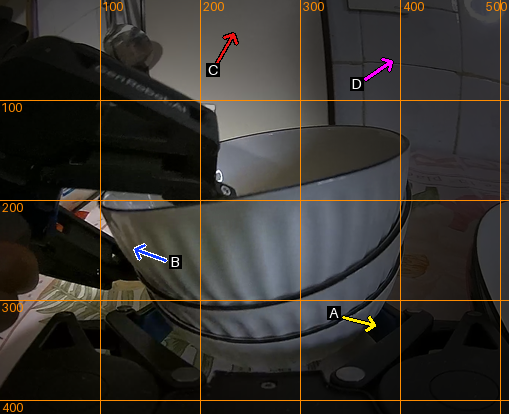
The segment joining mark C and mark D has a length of 22.0 cm.
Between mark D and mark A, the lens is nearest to mark A.
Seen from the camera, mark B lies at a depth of 7.4 cm.
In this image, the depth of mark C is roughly 32.8 cm.
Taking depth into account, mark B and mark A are 9.4 cm apart.
